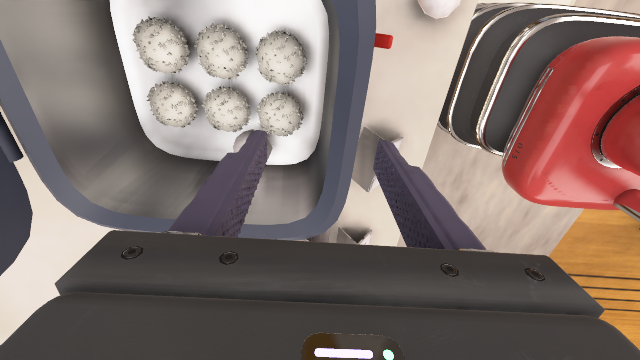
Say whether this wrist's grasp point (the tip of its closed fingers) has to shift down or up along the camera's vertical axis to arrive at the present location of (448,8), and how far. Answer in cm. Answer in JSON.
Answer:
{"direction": "up", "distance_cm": 20.0}

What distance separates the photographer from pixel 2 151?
0.278 m

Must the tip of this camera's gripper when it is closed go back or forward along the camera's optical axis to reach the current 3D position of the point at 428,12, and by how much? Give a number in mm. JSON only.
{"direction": "forward", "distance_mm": 161}

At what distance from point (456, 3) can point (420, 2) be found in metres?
0.045

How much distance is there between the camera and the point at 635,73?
1.490ft

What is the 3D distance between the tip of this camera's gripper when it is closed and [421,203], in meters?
0.098

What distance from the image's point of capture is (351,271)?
2.79 inches

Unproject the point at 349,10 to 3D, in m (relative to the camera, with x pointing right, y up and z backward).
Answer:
(0.024, 0.139, -0.227)

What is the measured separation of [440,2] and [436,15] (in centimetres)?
1.8

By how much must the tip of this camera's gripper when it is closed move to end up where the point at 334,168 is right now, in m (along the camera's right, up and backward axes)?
(0.015, -0.009, -0.099)

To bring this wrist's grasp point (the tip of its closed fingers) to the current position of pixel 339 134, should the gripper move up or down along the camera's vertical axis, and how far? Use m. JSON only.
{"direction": "up", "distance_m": 0.025}

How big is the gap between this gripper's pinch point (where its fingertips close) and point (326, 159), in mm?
114

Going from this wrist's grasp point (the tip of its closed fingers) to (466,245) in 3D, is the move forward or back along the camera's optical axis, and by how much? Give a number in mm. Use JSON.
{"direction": "back", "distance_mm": 106}

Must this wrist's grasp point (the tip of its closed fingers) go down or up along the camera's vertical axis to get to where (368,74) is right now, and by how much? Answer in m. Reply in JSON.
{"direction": "up", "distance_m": 0.077}

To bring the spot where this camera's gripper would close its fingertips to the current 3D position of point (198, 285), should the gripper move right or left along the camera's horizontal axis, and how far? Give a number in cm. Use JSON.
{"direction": "left", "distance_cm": 2.9}

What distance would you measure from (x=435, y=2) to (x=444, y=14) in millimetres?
24

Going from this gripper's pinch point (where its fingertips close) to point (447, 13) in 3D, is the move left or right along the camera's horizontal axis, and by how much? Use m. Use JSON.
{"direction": "right", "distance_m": 0.168}

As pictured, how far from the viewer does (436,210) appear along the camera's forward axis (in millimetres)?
121

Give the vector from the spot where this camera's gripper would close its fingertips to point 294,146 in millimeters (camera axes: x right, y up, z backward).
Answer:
(-45, 35, -267)

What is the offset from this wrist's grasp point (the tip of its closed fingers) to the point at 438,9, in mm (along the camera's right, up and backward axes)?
(152, 199, -151)
